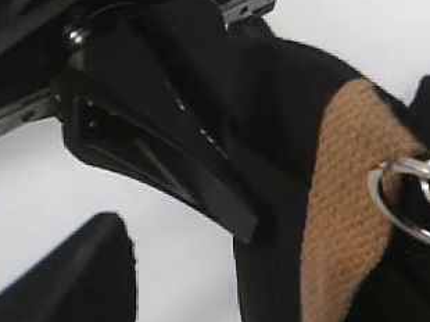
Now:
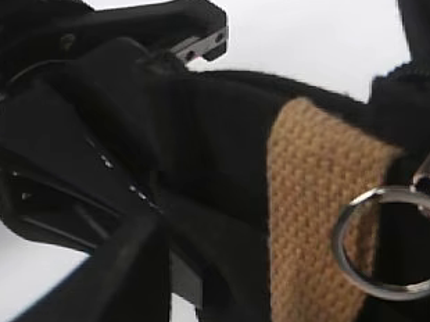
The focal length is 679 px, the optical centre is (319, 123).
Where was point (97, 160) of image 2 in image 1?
[173, 103]
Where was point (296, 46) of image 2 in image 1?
[308, 8]
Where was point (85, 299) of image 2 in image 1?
on the gripper
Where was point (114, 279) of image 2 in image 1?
on the gripper
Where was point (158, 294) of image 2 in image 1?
on the gripper
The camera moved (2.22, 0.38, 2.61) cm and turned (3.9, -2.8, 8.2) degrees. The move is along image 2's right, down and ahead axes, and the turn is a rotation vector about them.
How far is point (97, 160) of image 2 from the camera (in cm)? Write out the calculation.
In image 1: (173, 103)
Lens distortion: small
Corrected for the turn = (173, 103) rotated by (-3.9, 2.8, -8.2) degrees = (209, 168)
Parallax in x = 209 − 97 = 112 px
Pixels from centre = 209 − 319 = -110 px
Depth = (focal length × move right − pixels from centre × move ahead) ÷ parallax = (679 × 2.22 − (-110) × 2.61) ÷ 112 = (1507.38 − (-287.1)) ÷ 112 = 1794.48 ÷ 112 = 16.0 cm
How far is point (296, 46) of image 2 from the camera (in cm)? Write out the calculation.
In image 1: (308, 8)
Lens distortion: small
Corrected for the turn = (308, 8) rotated by (-3.9, 2.8, -8.2) degrees = (328, 55)
Parallax in x = 328 − 296 = 32 px
Pixels from centre = 328 − 319 = 9 px
Depth = (focal length × move right − pixels from centre × move ahead) ÷ parallax = (679 × 2.22 − 9 × 2.61) ÷ 32 = (1507.38 − 23.49) ÷ 32 = 1483.89 ÷ 32 = 46.4 cm
